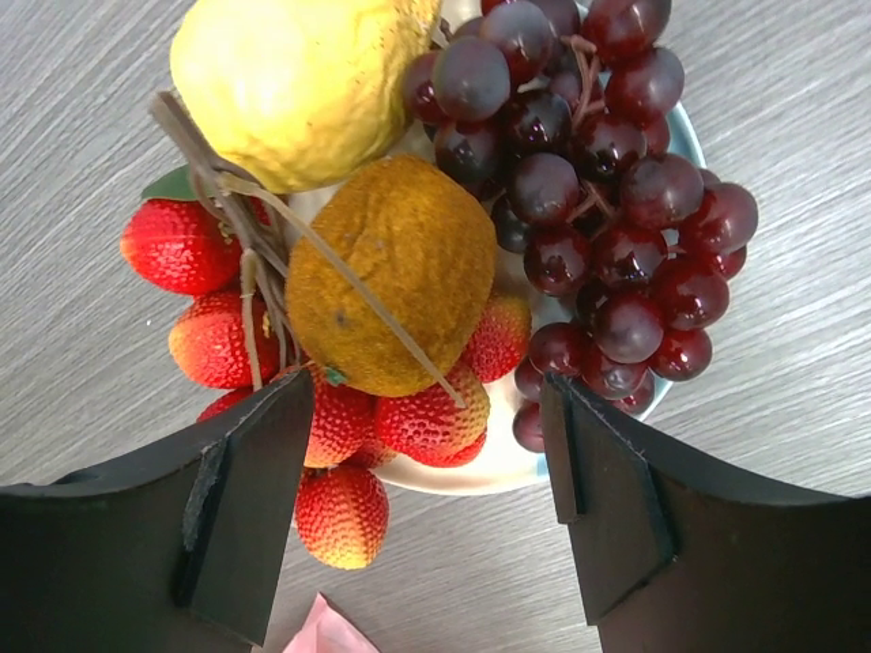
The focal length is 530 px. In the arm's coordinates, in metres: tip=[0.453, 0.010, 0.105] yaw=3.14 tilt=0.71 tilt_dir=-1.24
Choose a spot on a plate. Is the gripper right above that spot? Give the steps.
Plate: at (504, 468)
Where the gripper would land: (427, 390)
Gap right in the image: about 0.012 m
Gap up in the image: about -0.060 m
Image right, in the arm's axes = (cos(yaw), sin(yaw)) = (cos(3.14), sin(3.14)) = (-1.000, 0.002)
Image up, in the arm's axes = (-sin(yaw), cos(yaw)) = (-0.002, -1.000)
Move = gap right * image right + gap up * image up = 0.012 * (-1.000, 0.002) + (-0.060) * (-0.002, -1.000) = (-0.012, 0.060) m
New position = tip + move = (0.453, 0.010) + (-0.012, 0.060) = (0.441, 0.070) m
Distance to move = sqrt((-0.012)^2 + 0.060^2) = 0.061 m
Lined up (within 0.02 m)? 0.061 >= 0.02, so no
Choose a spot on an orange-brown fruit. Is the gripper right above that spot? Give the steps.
Orange-brown fruit: at (415, 237)
Where the gripper would land: (427, 390)
Gap right in the image: about -0.002 m
Gap up in the image: about 0.042 m
Image right, in the arm's axes = (cos(yaw), sin(yaw)) = (cos(3.14), sin(3.14)) = (-1.000, 0.002)
Image up, in the arm's axes = (-sin(yaw), cos(yaw)) = (-0.002, -1.000)
Move = gap right * image right + gap up * image up = -0.002 * (-1.000, 0.002) + 0.042 * (-0.002, -1.000) = (0.002, -0.042) m
New position = tip + move = (0.453, 0.010) + (0.002, -0.042) = (0.455, -0.032) m
Distance to move = sqrt(0.002^2 + (-0.042)^2) = 0.042 m
Lined up (within 0.02 m)? 0.042 >= 0.02, so no
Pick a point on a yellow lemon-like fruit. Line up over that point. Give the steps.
Yellow lemon-like fruit: at (286, 82)
Where the gripper would land: (427, 390)
Gap right in the image: about -0.040 m
Gap up in the image: about 0.083 m
Image right, in the arm's axes = (cos(yaw), sin(yaw)) = (cos(3.14), sin(3.14)) = (-1.000, 0.002)
Image up, in the arm's axes = (-sin(yaw), cos(yaw)) = (-0.002, -1.000)
Move = gap right * image right + gap up * image up = -0.040 * (-1.000, 0.002) + 0.083 * (-0.002, -1.000) = (0.040, -0.083) m
New position = tip + move = (0.453, 0.010) + (0.040, -0.083) = (0.493, -0.073) m
Distance to move = sqrt(0.040^2 + (-0.083)^2) = 0.092 m
Lined up before the move (within 0.02 m)? 0.092 >= 0.02, so no
